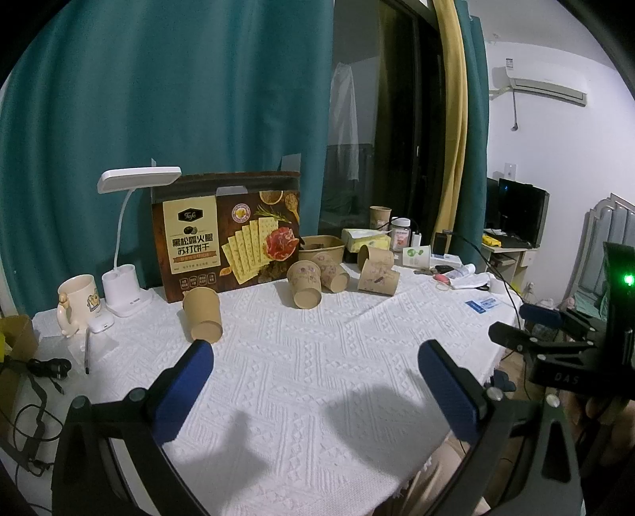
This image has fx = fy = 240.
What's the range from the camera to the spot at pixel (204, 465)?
17.4cm.

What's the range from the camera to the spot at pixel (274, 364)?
33.6cm.

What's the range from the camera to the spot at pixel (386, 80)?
109.0cm.

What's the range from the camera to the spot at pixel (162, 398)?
6.5cm.

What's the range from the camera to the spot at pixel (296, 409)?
26.6cm.

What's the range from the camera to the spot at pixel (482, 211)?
99.0cm.

